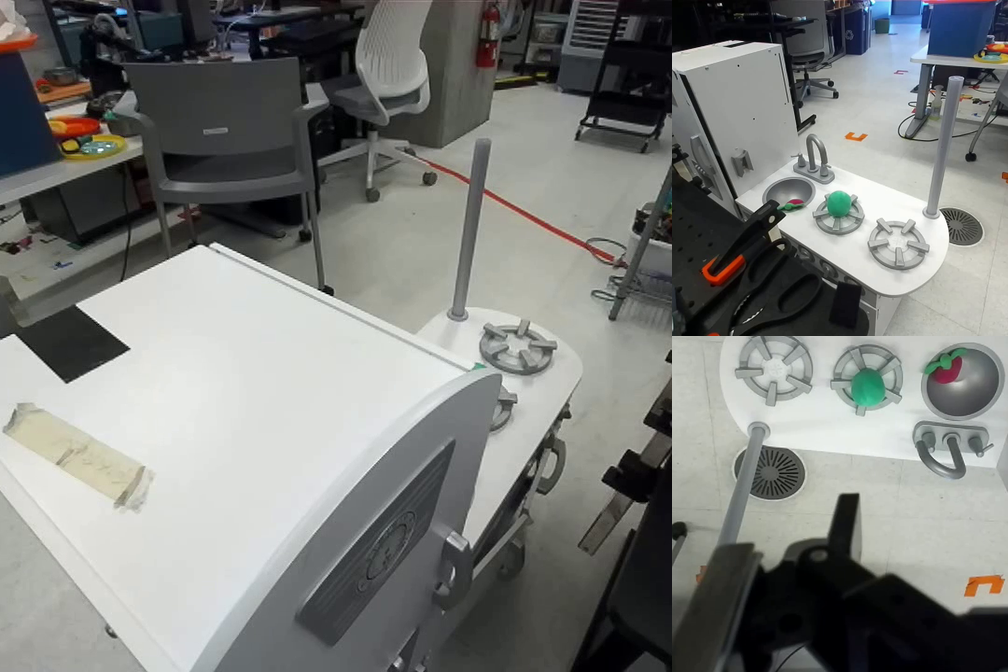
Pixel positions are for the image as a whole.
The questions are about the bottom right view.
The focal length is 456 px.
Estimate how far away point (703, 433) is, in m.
1.44
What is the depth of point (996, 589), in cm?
181.2
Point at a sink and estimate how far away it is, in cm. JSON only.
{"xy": [976, 388], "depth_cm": 91.0}
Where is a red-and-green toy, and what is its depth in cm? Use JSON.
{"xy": [946, 372], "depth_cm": 87.9}
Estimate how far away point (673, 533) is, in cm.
162.1
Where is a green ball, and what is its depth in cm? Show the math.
Position in the image: (867, 388)
Opposite edges: (861, 369), (872, 406)
Apparent size = √((872 - 861)² + (406 - 369)²) = 39 px
True size ≈ 7.2 cm
Distance from the camera = focal length × true size / apparent size = 456 × 7.2 / 39 = 84.2 cm
